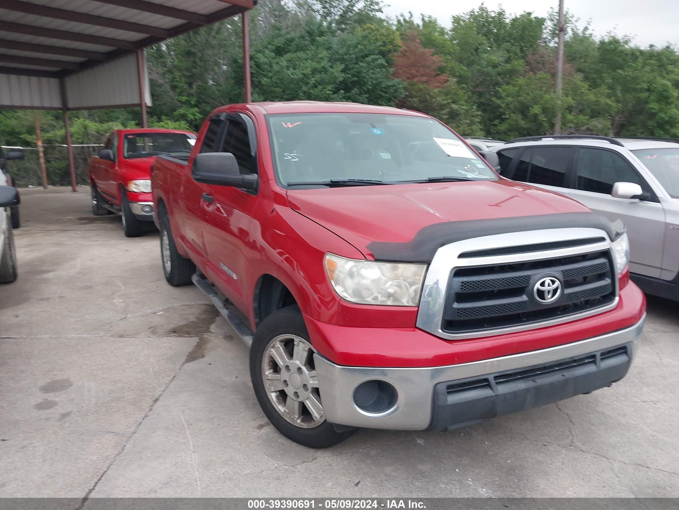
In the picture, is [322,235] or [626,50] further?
[626,50]

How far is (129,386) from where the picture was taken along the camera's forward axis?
12.7ft

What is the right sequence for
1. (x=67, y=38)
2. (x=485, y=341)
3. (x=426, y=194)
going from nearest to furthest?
(x=485, y=341) < (x=426, y=194) < (x=67, y=38)

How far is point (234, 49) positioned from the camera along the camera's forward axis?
79.0ft

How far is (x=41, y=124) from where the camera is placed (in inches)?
1023

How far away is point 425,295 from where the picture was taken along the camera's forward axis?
2.52 meters

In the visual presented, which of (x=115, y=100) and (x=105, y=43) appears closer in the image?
(x=105, y=43)

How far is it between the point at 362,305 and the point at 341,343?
0.19 m

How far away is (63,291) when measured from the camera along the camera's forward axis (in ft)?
20.4

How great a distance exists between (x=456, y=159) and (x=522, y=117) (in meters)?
19.3

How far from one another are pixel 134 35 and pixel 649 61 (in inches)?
746

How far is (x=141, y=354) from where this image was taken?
446 centimetres

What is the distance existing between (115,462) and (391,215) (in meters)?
1.96

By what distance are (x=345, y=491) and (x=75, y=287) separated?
481cm

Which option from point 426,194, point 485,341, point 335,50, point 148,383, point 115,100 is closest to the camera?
point 485,341

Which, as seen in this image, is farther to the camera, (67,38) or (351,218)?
(67,38)

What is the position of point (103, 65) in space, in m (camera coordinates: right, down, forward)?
(-6.61, -5.30, 15.70)

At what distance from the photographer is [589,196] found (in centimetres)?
597

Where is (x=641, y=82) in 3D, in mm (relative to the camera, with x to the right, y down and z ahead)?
(11207, -6375, 20737)

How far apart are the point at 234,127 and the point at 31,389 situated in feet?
7.75

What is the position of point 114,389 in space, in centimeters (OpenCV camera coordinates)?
(-154, 92, 384)

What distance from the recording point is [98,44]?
1300 cm

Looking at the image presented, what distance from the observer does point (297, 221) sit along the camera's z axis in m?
3.00
